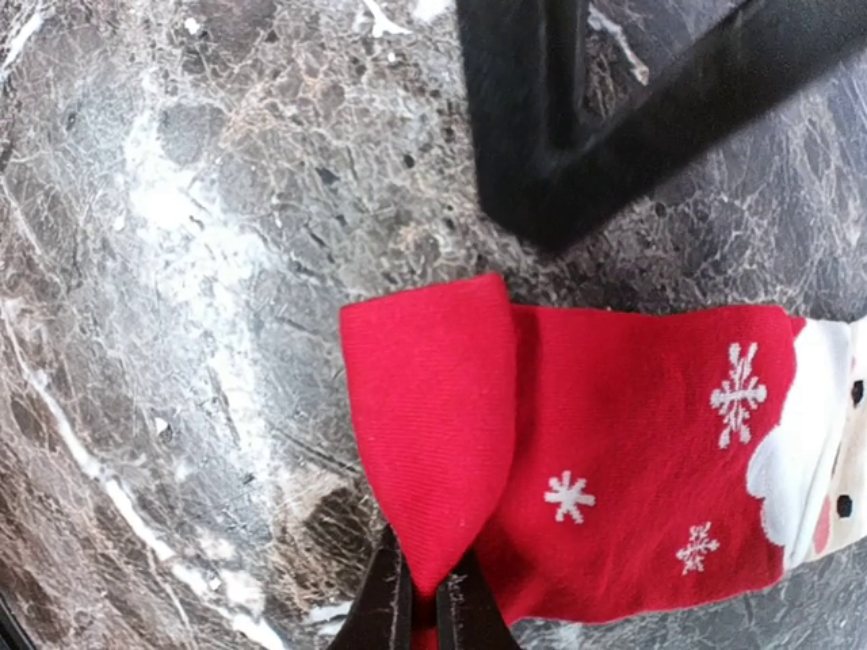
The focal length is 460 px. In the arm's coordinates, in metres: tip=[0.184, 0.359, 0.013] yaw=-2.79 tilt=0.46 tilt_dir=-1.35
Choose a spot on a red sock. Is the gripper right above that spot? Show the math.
Red sock: pixel (627, 463)
Spot straight below the gripper: (422, 560)
Error right in the image ~ 0.043 m
Error up in the image ~ 0.022 m
Image right, in the arm's axes = (cos(yaw), sin(yaw)) = (cos(-2.79), sin(-2.79)) = (-0.939, -0.344)
Image up, in the arm's axes = (-sin(yaw), cos(yaw)) = (0.344, -0.939)
Move = error right * image right + error up * image up = 0.043 * (-0.939, -0.344) + 0.022 * (0.344, -0.939) = (-0.033, -0.035) m
Target = tip + move = (0.184, 0.359) + (-0.033, -0.035) = (0.151, 0.324) m
Distance to move = sqrt((-0.033)**2 + (-0.035)**2) = 0.048 m
Lined up (within 0.02 m)? 0.048 >= 0.02, so no
